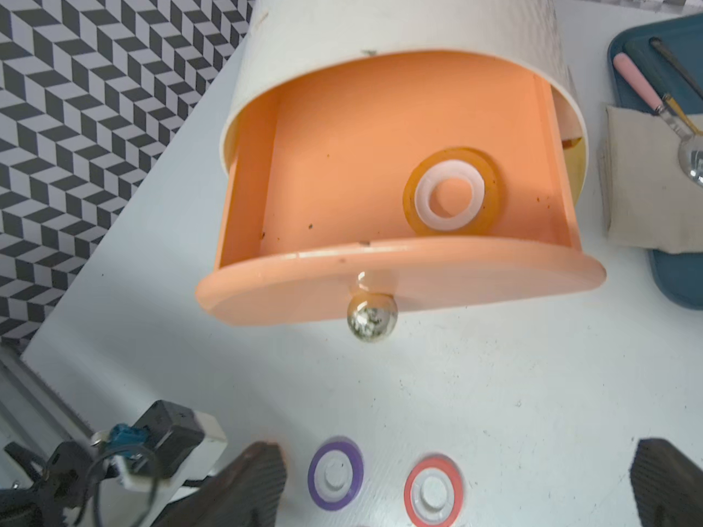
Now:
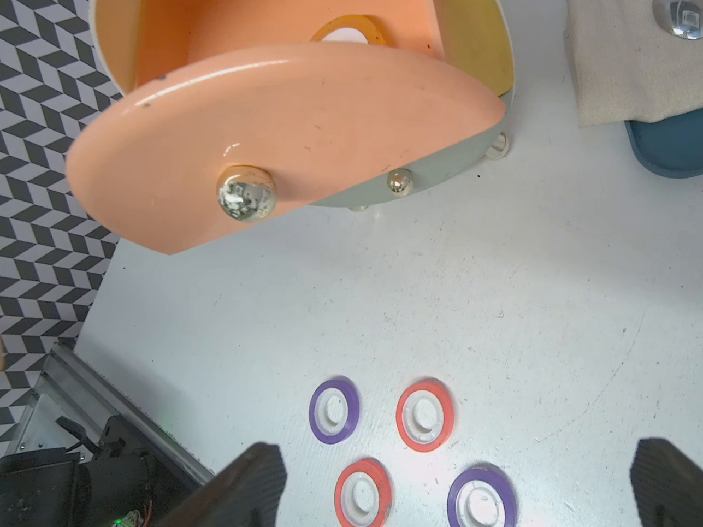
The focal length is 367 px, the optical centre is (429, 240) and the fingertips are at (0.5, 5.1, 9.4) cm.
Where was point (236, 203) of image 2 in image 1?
[364, 324]
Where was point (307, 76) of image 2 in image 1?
[487, 258]
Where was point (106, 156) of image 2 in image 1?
[273, 281]
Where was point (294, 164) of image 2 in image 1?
[419, 294]
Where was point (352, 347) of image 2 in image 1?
[362, 409]
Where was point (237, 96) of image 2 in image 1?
[421, 263]
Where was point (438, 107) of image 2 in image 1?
[566, 283]
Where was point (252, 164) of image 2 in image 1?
[385, 293]
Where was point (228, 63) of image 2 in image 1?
[429, 243]
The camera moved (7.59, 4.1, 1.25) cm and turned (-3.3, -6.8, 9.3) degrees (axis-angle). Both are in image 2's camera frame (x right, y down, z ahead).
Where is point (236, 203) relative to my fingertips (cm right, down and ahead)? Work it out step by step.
Match in image 1: (364, 324)
Lens distortion: small
Corrected for the turn = (364, 324) rotated by (3.3, 6.8, -9.3) degrees = (421, 307)
Parallax in x = 421 - 236 = 185 px
Pixels from centre = 421 - 429 = -8 px
Depth = (focal length · move right - pixels from centre · move ahead) / parallax = (367 · 7.59 - (-8) · 1.25) / 185 = (2785.53 - (-10)) / 185 = 2795.53 / 185 = 15.1 cm
Right of the camera = (x - centre x) · depth / focal length = (236 - 429) · 15.1 / 367 = -7.9 cm
Down from the camera = (y - centre y) · depth / focal length = (203 - 240) · 15.1 / 367 = -1.5 cm
From the fingertips = (right, down, depth) - fingertips = (-7.9, -1.5, 15.1) - (0.5, 5.1, 9.4) = (-8.4, -6.6, 5.7) cm
Is that point where the fingertips would close? no
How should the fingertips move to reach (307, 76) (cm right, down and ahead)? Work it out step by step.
Match in image 1: (487, 258)
Lens distortion: small
Corrected for the turn = (487, 258) rotated by (3.3, 6.8, -9.3) degrees = (533, 224)
Parallax in x = 533 - 307 = 226 px
Pixels from centre = 533 - 429 = 104 px
Depth = (focal length · move right - pixels from centre · move ahead) / parallax = (367 · 7.59 - 104 · 1.25) / 226 = (2785.53 - 130) / 226 = 2655.53 / 226 = 11.8 cm
Right of the camera ≈ -3.9 cm
Down from the camera ≈ -5.0 cm
From the fingertips = (right, down, depth) - fingertips = (-3.9, -5.0, 11.8) - (0.5, 5.1, 9.4) = (-4.4, -10.1, 2.4) cm
Is that point where the fingertips would close? no
